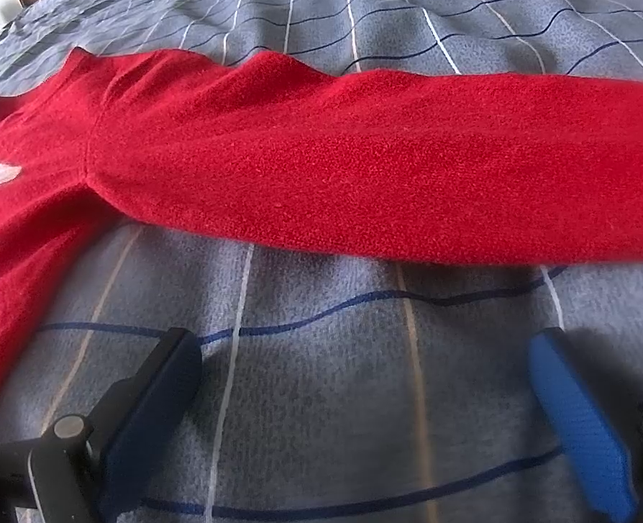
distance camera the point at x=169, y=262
~13.1 centimeters
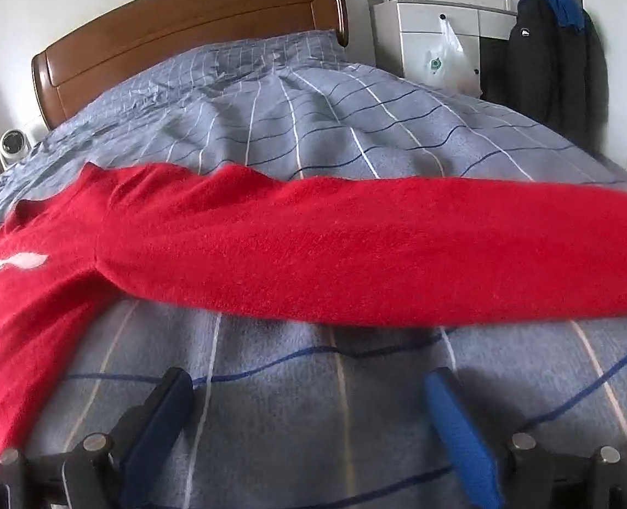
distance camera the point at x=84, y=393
~9.8 centimeters
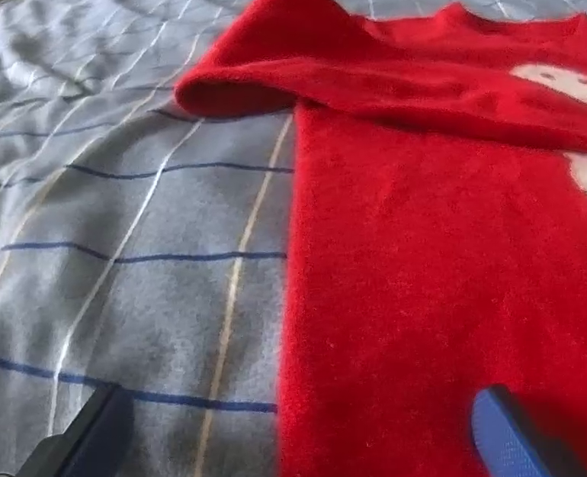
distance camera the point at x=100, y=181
~19.3 centimeters
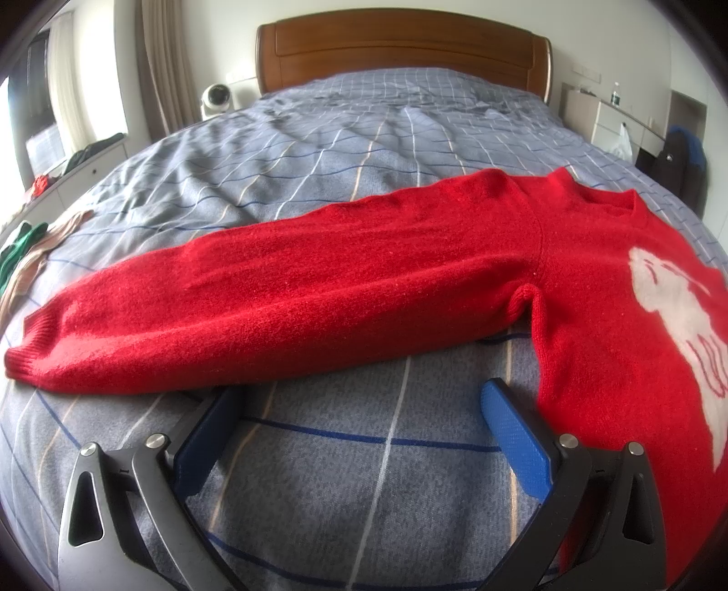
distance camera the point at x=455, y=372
~9.1 centimeters
